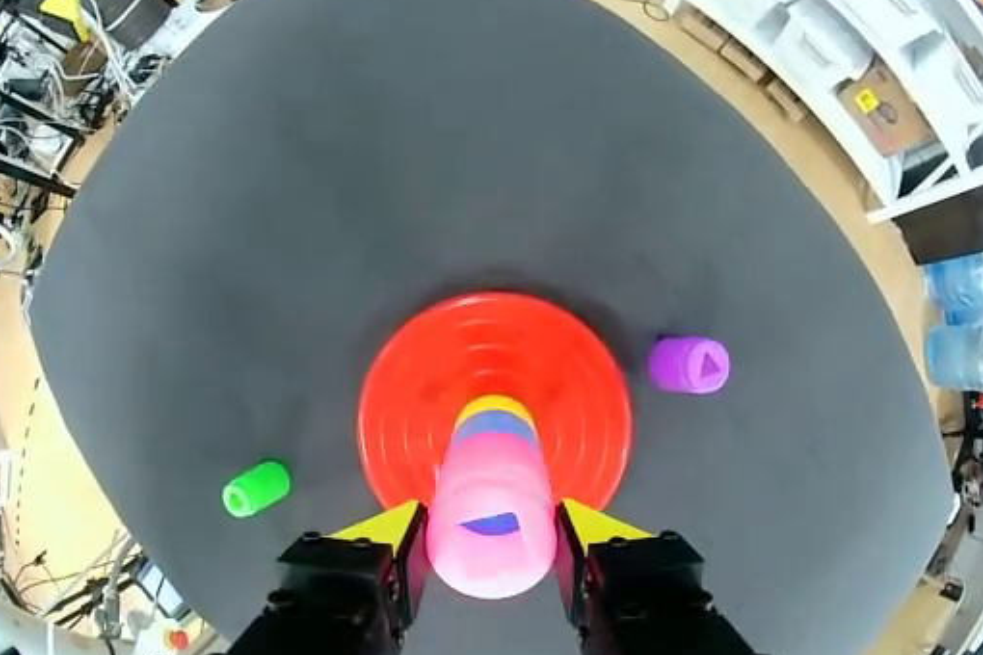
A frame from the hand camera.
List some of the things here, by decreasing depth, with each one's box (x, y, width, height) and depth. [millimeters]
cardboard box: [765, 79, 43, 44]; 906 mm
cardboard box: [719, 37, 48, 46]; 905 mm
red plate: [357, 293, 275, 216]; 236 mm
purple cup: [648, 337, 83, 58]; 221 mm

